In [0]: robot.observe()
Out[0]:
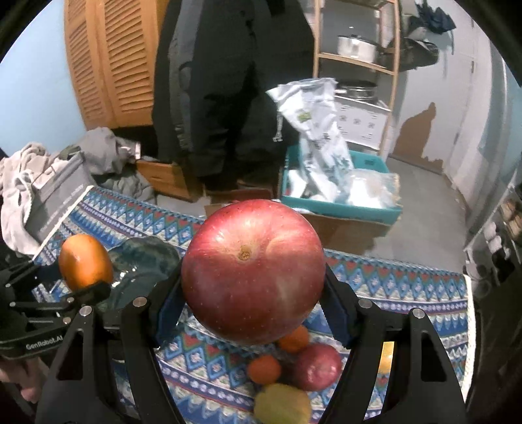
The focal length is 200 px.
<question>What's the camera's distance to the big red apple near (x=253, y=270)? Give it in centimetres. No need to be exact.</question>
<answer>8</answer>
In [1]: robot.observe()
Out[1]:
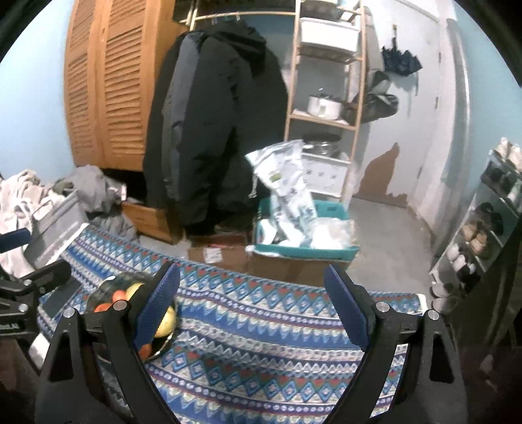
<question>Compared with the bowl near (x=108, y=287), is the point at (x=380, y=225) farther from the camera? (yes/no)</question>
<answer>Yes</answer>
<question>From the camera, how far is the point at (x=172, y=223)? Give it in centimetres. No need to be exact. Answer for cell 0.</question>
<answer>41</answer>
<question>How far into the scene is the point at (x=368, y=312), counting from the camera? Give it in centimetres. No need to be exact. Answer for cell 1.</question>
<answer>6</answer>
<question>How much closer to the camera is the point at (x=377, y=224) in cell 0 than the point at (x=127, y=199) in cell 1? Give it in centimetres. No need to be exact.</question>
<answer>49</answer>
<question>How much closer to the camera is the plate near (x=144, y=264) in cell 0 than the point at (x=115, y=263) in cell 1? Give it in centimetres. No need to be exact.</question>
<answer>12</answer>
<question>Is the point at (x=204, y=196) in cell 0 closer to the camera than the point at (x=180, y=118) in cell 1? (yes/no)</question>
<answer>No</answer>
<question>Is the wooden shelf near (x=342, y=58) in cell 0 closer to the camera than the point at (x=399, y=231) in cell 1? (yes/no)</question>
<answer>Yes</answer>
